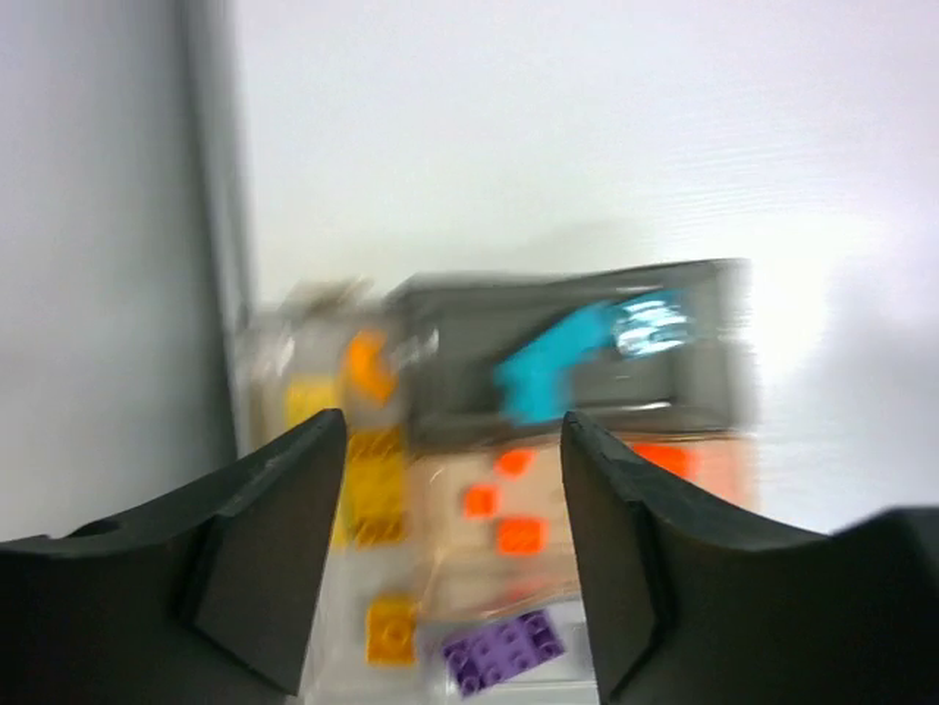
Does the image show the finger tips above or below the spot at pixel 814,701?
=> The finger tips appear above the spot at pixel 814,701 in the image.
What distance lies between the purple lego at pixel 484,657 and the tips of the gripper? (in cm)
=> I'd put it at 21cm.
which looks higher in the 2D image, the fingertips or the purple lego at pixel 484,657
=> In the 2D image, the fingertips appear higher than the purple lego at pixel 484,657.
